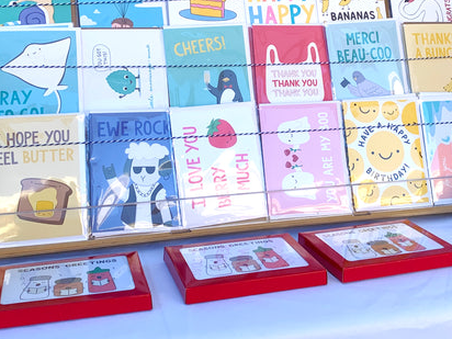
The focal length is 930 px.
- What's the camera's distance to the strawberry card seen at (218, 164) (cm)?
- 107 cm
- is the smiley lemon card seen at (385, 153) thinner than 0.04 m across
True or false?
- false
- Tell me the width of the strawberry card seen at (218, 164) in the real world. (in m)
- 0.10 m
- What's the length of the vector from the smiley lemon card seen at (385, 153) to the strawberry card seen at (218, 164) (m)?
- 0.20 m
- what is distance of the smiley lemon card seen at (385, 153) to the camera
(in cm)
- 111 cm
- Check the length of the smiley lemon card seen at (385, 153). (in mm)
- 132 mm
